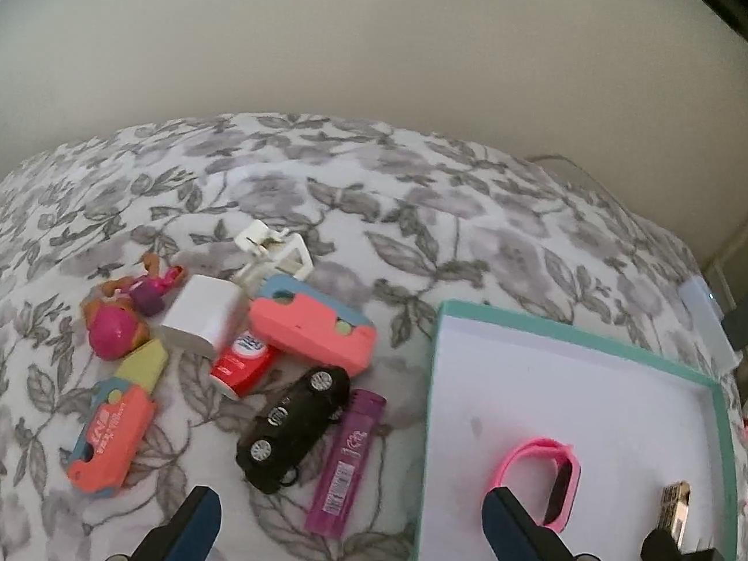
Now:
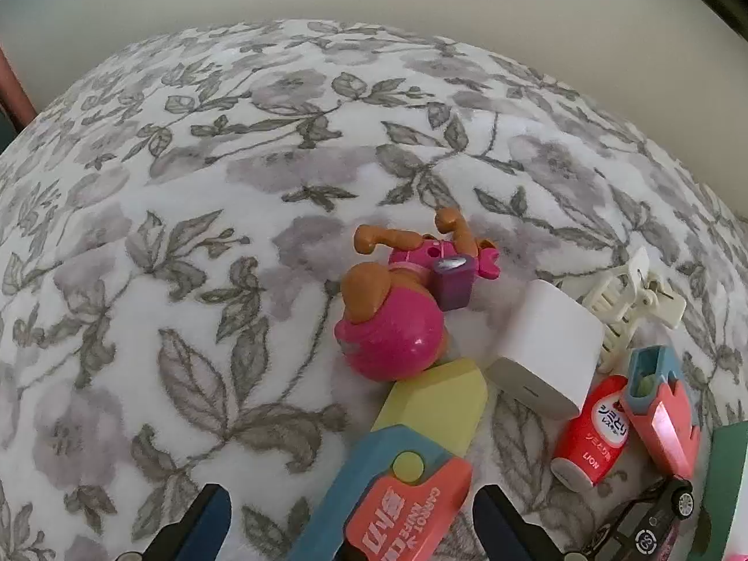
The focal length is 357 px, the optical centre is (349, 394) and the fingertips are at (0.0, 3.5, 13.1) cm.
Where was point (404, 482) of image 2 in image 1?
[111, 404]
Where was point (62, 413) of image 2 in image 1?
out of view
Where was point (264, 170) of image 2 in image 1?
[76, 264]
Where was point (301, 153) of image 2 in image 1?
[96, 247]
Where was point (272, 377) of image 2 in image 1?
[73, 375]
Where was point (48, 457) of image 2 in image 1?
out of view
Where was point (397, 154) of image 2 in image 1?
[143, 231]
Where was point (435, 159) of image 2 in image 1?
[164, 225]
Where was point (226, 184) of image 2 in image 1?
[60, 276]
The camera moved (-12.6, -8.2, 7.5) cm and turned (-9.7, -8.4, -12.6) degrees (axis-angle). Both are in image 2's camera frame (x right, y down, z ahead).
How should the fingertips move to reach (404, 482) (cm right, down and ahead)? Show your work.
In image 1: (111, 404)
Lens distortion: too large to triangulate
Depth ≈ 11.5 cm
Right of the camera = (x - centre x) · depth / focal length = (404 - 349) · 11.5 / 357 = 1.8 cm
Down from the camera = (y - centre y) · depth / focal length = (482 - 394) · 11.5 / 357 = 2.8 cm
From the fingertips = (right, down, depth) - fingertips = (1.8, 2.8, 11.5) - (0.0, 3.5, 13.1) = (1.8, -0.7, -1.6) cm
If I closed now, would that point be between the fingertips? yes
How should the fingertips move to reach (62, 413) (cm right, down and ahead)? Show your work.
In image 1: out of view, so can't triangulate
Depth ≈ 14.2 cm
Right of the camera ≈ -15.0 cm
Down from the camera ≈ 1.0 cm
From the fingertips = (right, down, depth) - fingertips = (-15.0, 1.0, 14.2) - (0.0, 3.5, 13.1) = (-15.0, -2.5, 1.1) cm
If I closed now, would that point be between the fingertips? no
